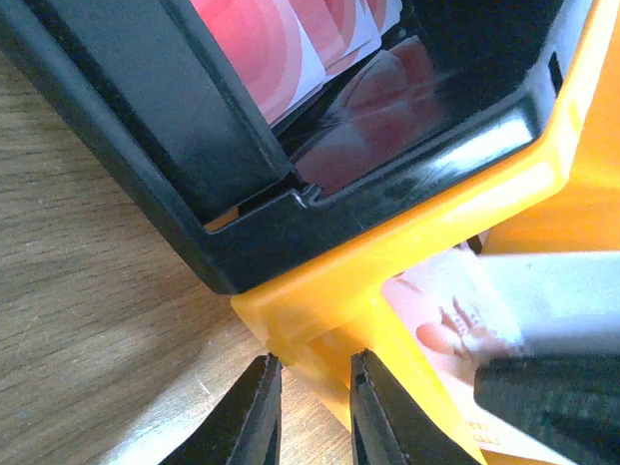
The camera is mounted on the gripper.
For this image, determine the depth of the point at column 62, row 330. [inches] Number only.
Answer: 3.3
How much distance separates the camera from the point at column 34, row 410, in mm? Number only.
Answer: 79
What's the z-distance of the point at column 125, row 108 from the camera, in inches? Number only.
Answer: 2.4
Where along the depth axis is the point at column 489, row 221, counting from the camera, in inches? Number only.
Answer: 2.8
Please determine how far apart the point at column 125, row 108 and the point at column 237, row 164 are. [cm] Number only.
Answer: 1.9
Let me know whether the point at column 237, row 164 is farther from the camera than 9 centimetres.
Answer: no
